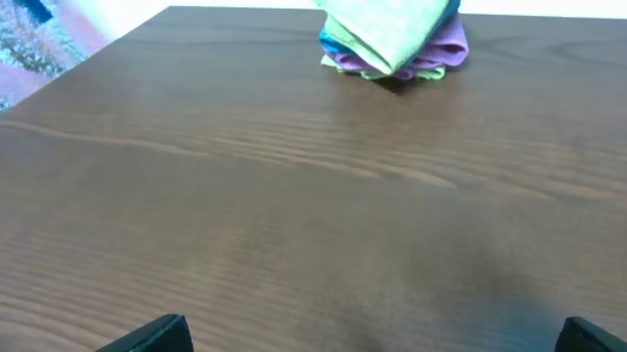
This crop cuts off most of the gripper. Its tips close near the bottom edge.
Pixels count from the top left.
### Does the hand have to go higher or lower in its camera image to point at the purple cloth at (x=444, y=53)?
up

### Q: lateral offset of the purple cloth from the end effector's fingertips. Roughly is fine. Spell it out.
right by eight centimetres

